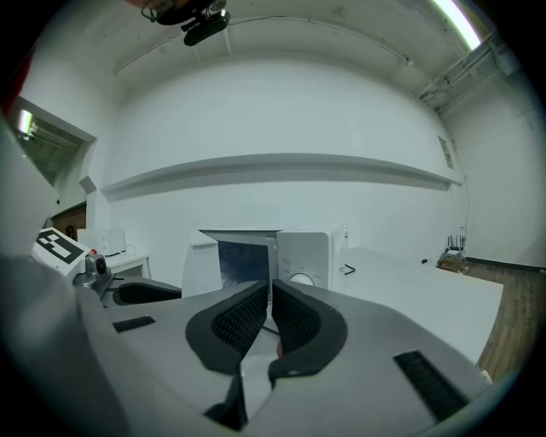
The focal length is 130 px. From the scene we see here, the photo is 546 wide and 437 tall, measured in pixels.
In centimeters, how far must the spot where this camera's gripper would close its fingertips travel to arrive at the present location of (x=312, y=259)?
8.6

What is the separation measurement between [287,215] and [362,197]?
0.681 meters

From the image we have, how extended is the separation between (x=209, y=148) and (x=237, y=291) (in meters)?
1.002

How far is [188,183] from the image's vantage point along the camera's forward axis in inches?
37.57

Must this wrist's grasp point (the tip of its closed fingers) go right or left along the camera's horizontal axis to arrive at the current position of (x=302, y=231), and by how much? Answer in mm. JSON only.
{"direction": "right", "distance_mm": 50}

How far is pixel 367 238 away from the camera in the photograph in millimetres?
968

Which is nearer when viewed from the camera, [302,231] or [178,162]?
[302,231]

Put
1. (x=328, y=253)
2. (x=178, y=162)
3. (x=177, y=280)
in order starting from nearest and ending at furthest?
(x=328, y=253) < (x=178, y=162) < (x=177, y=280)

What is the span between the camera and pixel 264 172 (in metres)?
0.970

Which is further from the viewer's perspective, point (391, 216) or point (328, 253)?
point (391, 216)

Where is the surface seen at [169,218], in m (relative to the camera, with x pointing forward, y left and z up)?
(0.940, 0.879, -0.014)

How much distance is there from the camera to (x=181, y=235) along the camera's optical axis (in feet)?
3.071

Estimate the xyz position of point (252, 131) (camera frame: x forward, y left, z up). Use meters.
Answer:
(0.824, 0.135, 0.614)

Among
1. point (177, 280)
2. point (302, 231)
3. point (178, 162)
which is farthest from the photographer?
point (177, 280)

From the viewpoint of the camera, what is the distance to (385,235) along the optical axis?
974 mm

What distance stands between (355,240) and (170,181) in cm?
168.1

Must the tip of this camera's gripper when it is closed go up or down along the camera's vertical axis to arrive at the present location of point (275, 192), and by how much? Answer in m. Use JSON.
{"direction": "up", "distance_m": 0.234}

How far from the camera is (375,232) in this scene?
97.2 centimetres

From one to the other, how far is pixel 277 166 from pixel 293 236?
35.35 inches

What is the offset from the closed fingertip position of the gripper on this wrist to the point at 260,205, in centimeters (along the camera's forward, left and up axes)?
(85.3, 7.6, 13.6)

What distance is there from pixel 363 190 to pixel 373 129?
59.0 cm

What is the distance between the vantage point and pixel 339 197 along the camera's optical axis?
975mm

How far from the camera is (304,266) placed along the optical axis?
172 millimetres

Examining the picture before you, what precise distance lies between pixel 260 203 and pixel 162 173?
900 mm

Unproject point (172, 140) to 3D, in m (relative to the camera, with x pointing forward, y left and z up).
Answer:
(0.809, 0.807, 0.621)

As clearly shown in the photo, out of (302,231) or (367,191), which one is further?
(367,191)

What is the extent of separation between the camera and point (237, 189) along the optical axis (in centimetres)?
96.1
